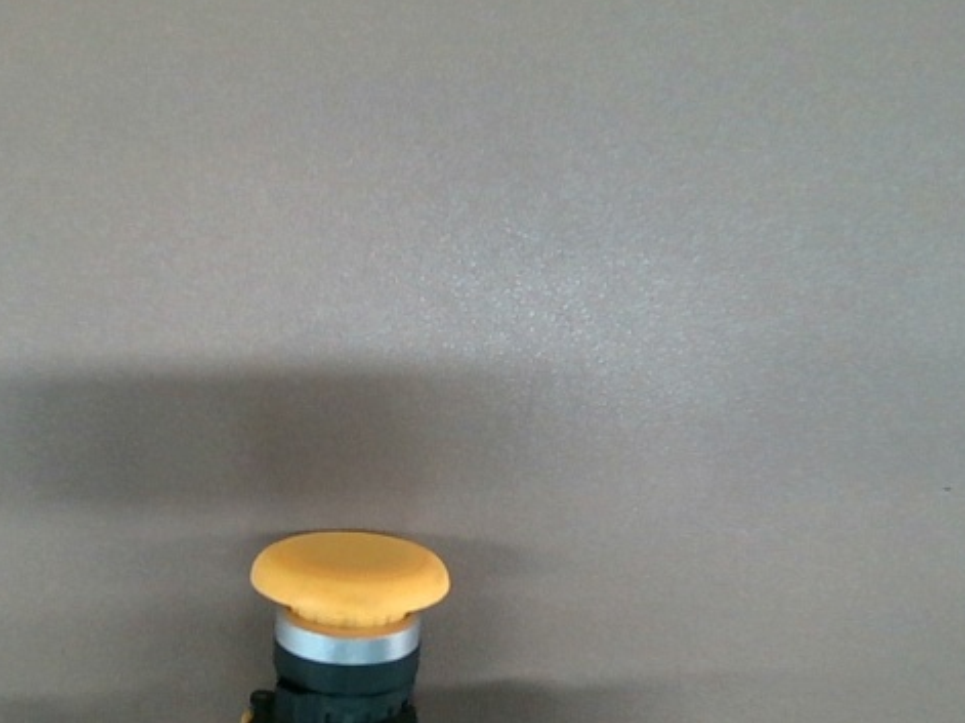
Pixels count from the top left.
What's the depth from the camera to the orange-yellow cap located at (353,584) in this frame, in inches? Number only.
6.2
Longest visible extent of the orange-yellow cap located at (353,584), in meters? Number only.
0.039
